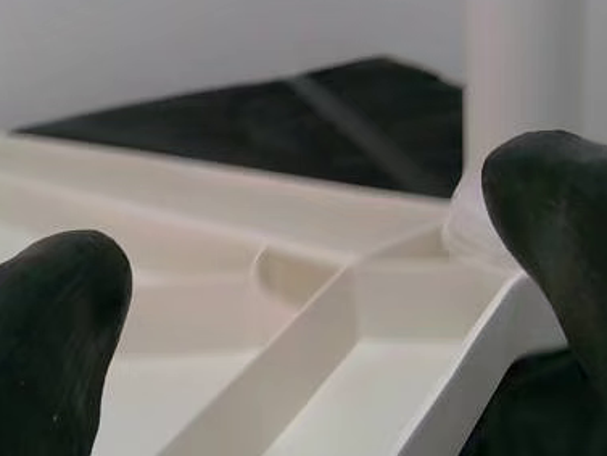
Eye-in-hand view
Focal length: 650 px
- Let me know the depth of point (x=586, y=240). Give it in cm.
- Roughly 7.9 centimetres from the viewpoint.
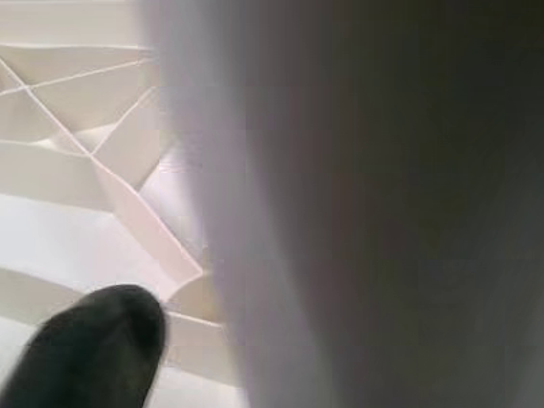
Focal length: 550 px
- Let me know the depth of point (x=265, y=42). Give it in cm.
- Roughly 5.8 centimetres from the viewpoint.
